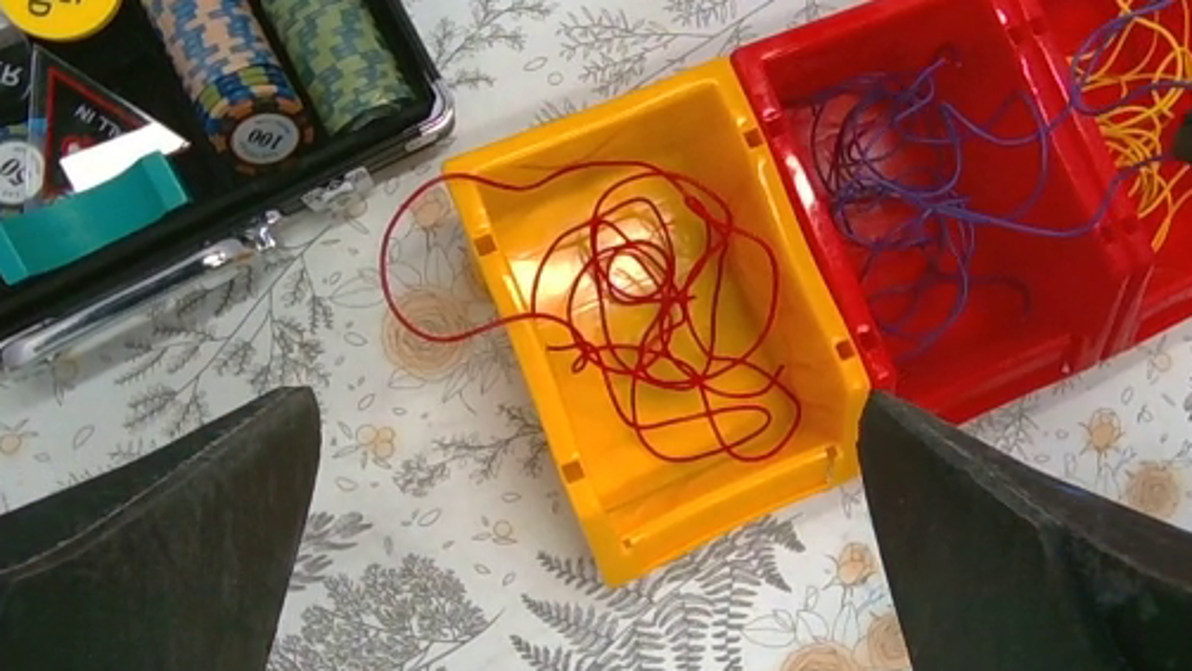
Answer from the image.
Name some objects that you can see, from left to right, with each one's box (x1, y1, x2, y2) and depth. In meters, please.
red string: [379, 161, 801, 462], 0.421 m
yellow plastic bin: [446, 59, 870, 583], 0.387 m

